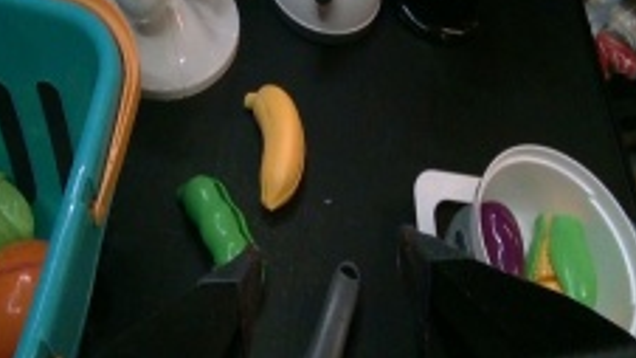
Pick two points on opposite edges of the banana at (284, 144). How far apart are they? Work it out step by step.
True size ≈ 3.0 cm
Edge pixels: (262, 149), (304, 141)
Size in pixels = √((304 - 262)² + (149 - 141)²) = 43 px
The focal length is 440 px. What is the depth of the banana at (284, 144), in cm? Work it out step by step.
Depth = focal length × true size / size in pixels = 440 × 3.0 / 43 = 30.7 cm
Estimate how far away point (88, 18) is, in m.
0.214
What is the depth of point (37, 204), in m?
0.281
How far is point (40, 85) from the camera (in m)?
0.239
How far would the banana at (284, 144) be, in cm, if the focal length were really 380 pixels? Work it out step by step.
Depth = focal length × true size / size in pixels = 380 × 3.0 / 43 = 26.5 cm
